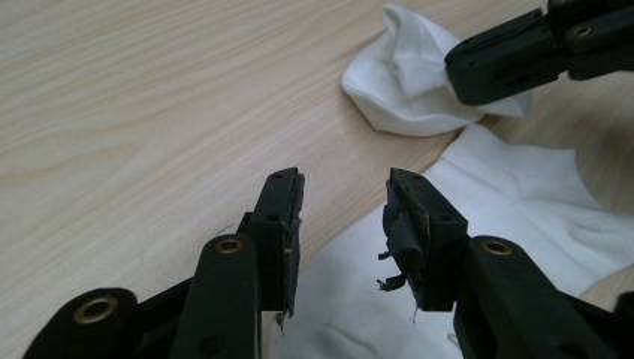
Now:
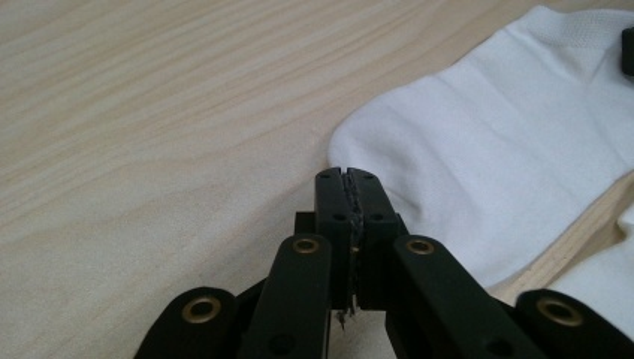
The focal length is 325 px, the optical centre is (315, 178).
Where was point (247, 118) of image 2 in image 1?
[155, 98]
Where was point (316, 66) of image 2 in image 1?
[215, 60]
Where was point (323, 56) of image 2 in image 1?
[222, 52]
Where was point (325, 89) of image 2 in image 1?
[221, 76]
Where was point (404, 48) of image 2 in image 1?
[289, 45]
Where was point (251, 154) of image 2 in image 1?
[157, 123]
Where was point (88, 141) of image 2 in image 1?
[21, 117]
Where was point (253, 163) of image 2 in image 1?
[157, 129]
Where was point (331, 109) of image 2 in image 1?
[224, 90]
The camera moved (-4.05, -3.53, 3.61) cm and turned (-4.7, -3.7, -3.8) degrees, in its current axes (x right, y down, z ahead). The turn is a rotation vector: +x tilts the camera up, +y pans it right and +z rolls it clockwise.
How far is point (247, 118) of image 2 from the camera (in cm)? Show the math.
In image 1: (155, 98)
Lens distortion: small
Without the rotation = (155, 98) rotated by (4.7, 3.7, 3.8) degrees = (183, 62)
Shift in x = 183 − 247 = -64 px
Pixels from centre = 183 − 315 = -132 px
Depth = (focal length × move right − pixels from centre × move ahead) / shift = (325 × (-4.05) − (-132) × 3.61) / (-64) = (-1316.25 − (-476.52)) / (-64) = -839.73 / (-64) = 13.1 cm
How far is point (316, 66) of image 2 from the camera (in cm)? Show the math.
In image 1: (215, 60)
Lens distortion: small
Without the rotation = (215, 60) rotated by (4.7, 3.7, 3.8) degrees = (244, 25)
Shift in x = 244 − 316 = -72 px
Pixels from centre = 244 − 315 = -71 px
Depth = (focal length × move right − pixels from centre × move ahead) / shift = (325 × (-4.05) − (-71) × 3.61) / (-72) = (-1316.25 − (-256.31)) / (-72) = -1059.94 / (-72) = 14.7 cm
